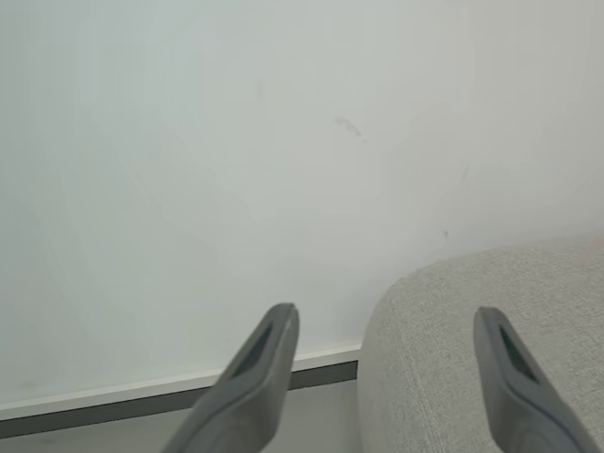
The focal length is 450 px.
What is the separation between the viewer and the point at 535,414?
6.7 centimetres

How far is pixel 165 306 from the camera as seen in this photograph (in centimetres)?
69.9

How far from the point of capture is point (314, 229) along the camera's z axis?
0.653 meters

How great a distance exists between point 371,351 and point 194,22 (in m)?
0.418

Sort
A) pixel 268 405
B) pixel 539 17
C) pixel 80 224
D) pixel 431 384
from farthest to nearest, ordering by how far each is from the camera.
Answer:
pixel 80 224 → pixel 539 17 → pixel 431 384 → pixel 268 405

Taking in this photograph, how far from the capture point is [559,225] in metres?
0.645

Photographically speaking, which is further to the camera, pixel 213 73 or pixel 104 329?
pixel 104 329

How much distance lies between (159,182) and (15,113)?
16.8 cm

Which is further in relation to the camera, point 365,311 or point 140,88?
point 365,311

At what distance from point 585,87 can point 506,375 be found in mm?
639

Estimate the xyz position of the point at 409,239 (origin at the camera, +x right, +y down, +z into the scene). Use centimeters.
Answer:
(15.9, 1.9, 65.8)

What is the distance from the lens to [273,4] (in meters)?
0.552

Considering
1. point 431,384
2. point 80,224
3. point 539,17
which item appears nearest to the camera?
point 431,384

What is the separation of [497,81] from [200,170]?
0.402m

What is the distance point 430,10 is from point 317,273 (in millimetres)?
378

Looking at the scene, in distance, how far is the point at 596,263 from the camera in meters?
0.328

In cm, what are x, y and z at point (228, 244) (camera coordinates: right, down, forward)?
(-10.2, 2.8, 66.3)

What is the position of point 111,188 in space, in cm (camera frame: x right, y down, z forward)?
(-23.9, -4.4, 63.4)

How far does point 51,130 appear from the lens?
0.607 m

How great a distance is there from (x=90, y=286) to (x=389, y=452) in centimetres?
53.6

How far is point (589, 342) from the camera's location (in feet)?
0.828

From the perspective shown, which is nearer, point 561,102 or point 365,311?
point 561,102

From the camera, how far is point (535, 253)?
1.227ft
